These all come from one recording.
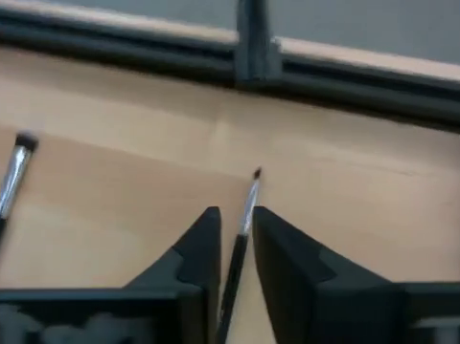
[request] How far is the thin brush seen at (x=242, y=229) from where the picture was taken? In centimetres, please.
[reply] About 16.5 cm.
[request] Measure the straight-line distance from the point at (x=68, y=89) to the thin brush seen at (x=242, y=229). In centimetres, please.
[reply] ~14.2 cm
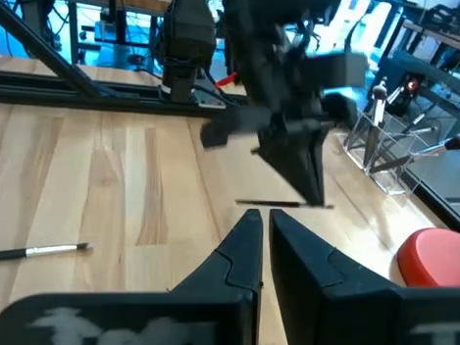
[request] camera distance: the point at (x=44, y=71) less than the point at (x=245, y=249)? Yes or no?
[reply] no
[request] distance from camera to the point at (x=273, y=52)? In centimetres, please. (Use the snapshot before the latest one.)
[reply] 16.7 cm.
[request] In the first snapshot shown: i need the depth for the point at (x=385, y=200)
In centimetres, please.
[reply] Estimated at 16.7 cm.
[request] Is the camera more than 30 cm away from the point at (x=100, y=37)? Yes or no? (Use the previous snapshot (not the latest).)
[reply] no
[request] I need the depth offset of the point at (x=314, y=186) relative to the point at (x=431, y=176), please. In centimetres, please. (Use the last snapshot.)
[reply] Just about -207.4 cm.
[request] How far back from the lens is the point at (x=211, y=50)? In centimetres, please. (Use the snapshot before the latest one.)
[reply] Maybe 18.0 cm.
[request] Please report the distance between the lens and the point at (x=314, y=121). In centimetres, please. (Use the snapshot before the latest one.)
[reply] 18.2 cm or so.
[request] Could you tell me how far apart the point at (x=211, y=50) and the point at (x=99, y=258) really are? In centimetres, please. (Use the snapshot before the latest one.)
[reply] Roughly 13.3 cm.
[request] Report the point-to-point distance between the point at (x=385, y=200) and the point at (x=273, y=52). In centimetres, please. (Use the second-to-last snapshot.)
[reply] Roughly 9.8 cm.
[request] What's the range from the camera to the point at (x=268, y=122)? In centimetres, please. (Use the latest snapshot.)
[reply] It's roughly 25.0 cm from the lens.
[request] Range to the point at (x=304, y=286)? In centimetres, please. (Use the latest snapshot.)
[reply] 6.7 cm, roughly.
